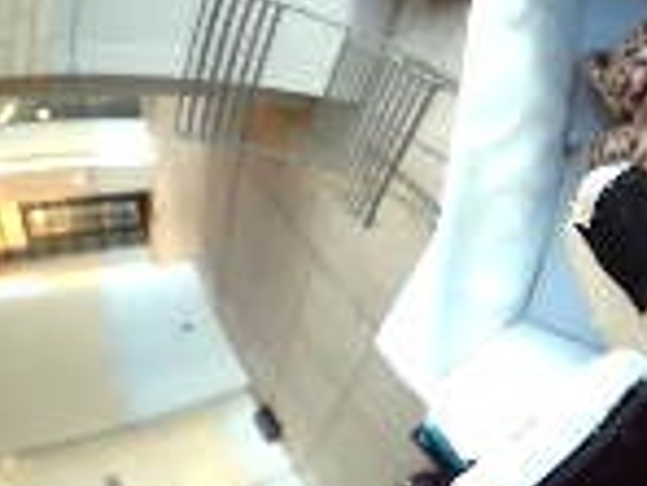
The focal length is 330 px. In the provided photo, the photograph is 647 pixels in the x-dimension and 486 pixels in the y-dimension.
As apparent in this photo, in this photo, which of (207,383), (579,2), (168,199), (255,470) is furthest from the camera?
(168,199)

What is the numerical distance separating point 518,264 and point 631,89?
14.7cm

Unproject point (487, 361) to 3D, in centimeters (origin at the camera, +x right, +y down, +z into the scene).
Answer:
(11.5, 8.7, 21.2)

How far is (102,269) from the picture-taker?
394.4 centimetres

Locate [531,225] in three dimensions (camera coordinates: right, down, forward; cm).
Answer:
(15.0, -1.2, 21.1)

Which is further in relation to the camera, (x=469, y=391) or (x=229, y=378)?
(x=229, y=378)

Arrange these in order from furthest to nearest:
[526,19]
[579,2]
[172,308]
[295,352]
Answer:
[172,308] → [295,352] → [579,2] → [526,19]

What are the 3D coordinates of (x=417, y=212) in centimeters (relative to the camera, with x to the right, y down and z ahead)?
(37.6, -12.3, 129.5)

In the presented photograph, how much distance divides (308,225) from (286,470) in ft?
7.633

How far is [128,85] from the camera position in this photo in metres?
1.047

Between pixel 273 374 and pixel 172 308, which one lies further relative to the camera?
pixel 172 308

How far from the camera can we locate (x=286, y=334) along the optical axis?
2390mm

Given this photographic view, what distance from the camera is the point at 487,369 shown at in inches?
8.04

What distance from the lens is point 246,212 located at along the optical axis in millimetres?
2663

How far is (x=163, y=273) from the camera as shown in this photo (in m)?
4.114

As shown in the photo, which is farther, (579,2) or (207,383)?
(207,383)

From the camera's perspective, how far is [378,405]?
5.471 feet

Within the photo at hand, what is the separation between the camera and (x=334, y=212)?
5.694ft

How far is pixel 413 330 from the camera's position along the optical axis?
1.267 feet

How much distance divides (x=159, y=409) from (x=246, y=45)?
3.108 metres

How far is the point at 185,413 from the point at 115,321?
1.315 metres

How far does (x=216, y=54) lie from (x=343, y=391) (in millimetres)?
1824

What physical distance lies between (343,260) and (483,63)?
1600 millimetres
